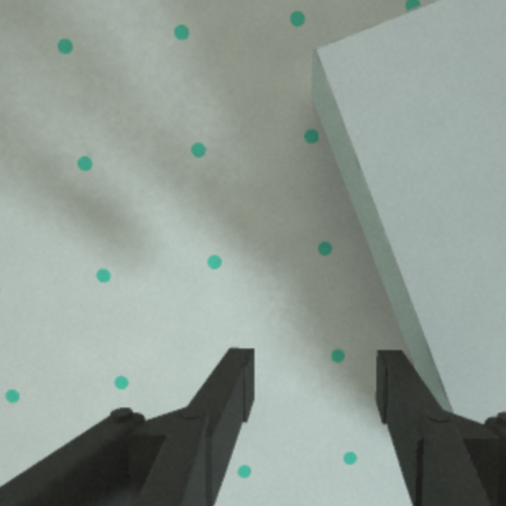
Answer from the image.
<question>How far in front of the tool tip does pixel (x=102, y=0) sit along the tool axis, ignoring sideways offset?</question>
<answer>1.5 in</answer>
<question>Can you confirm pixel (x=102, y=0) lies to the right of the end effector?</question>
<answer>No</answer>
